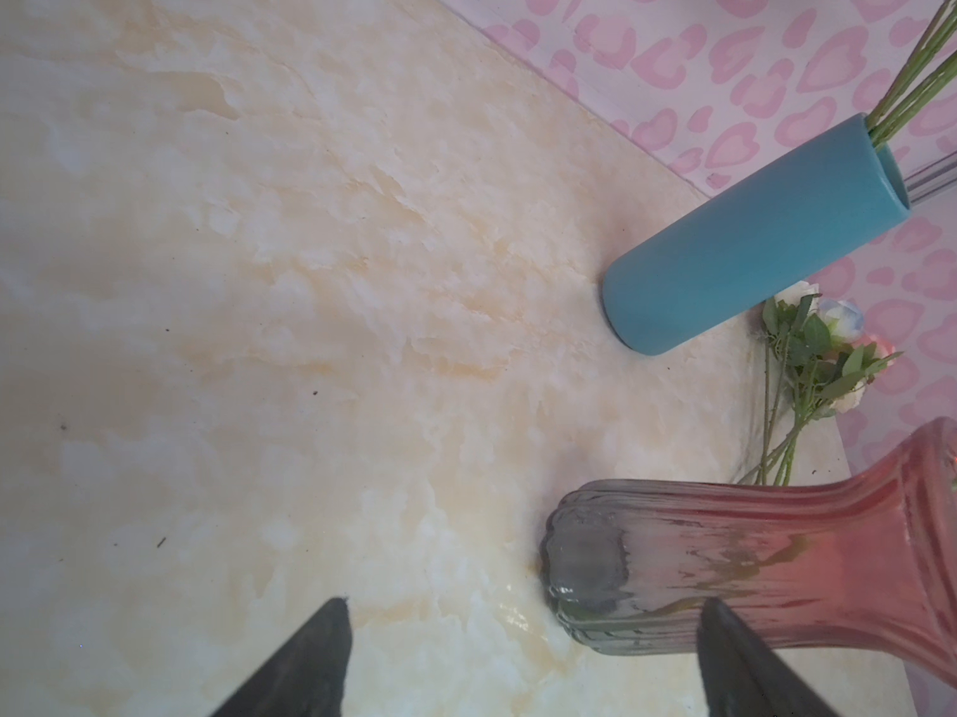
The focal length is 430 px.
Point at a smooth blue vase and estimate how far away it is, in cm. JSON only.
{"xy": [825, 199], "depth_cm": 27.2}
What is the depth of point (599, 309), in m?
0.411
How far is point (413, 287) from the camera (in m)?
0.299
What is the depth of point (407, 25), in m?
0.375
